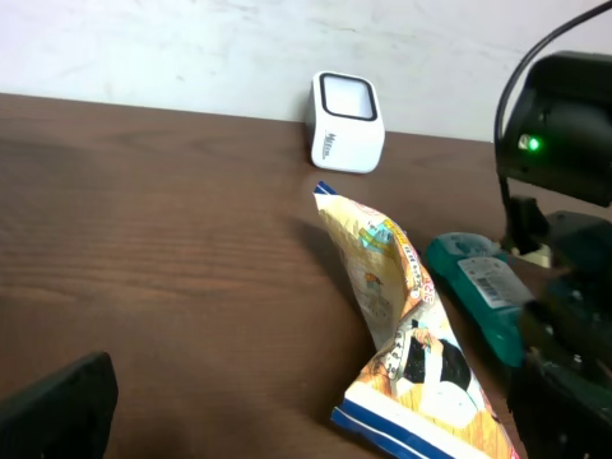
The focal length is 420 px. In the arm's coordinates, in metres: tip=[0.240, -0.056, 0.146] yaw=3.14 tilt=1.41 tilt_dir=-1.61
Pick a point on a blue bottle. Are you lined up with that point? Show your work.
Blue bottle: pixel (480, 287)
Spot straight below the gripper: below the picture
Gap right in the picture ≈ 0.170 m
Gap up in the picture ≈ 0.192 m
Picture right, in the arm's axes = (cos(yaw), sin(yaw)) = (cos(3.14), sin(3.14)) = (-1.000, 0.002)
Picture up, in the arm's axes = (-sin(yaw), cos(yaw)) = (-0.002, -1.000)
Move = gap right × picture right + gap up × picture up = 0.170 × (-1.000, 0.002) + 0.192 × (-0.002, -1.000) = (-0.170, -0.192) m
New position = tip + move = (0.240, -0.056) + (-0.170, -0.192) = (0.070, -0.248) m
Length of the move = √((-0.170)² + (-0.192)²) = 0.256 m
Lined up (within 0.02 m)? 0.256 ≥ 0.02, so no
